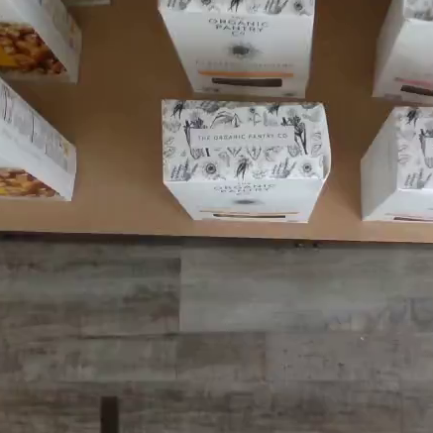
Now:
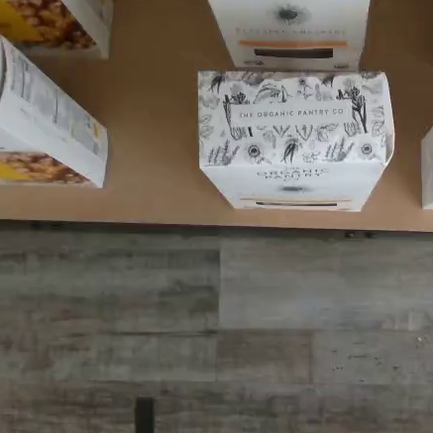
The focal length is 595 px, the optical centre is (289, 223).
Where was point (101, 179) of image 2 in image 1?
[70, 193]
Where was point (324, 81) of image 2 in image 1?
[271, 110]
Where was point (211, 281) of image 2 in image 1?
[172, 288]
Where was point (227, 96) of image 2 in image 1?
[187, 121]
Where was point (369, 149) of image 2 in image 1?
[309, 167]
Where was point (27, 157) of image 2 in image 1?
[5, 172]
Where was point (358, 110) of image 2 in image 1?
[299, 135]
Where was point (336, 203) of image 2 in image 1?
[285, 215]
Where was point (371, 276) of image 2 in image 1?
[318, 282]
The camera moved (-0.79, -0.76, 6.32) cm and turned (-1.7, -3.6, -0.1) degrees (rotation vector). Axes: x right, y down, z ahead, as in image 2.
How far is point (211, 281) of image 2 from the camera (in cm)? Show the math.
Match in image 1: (172, 288)
Lens distortion: small
With the camera's turn undone = (172, 288) rotated by (1.7, 3.6, 0.1) degrees = (211, 269)
Shift in y = 269 − 281 = -12 px
Pixels from centre = 269 − 223 = 46 px
Depth = (focal length × move down − pixels from centre × move ahead) / shift = (595 × (-0.76) − 46 × 6.32) / (-12) = (-452.2 − 290.72) / (-12) = -742.92 / (-12) = 61.9 cm
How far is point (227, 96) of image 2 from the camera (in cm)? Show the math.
Match in image 1: (187, 121)
Lens distortion: small
With the camera's turn undone = (187, 121) rotated by (1.7, 3.6, 0.1) degrees = (225, 104)
Shift in y = 104 − 96 = 8 px, too small to triangulate
Estimated depth ≈ 38.0 cm
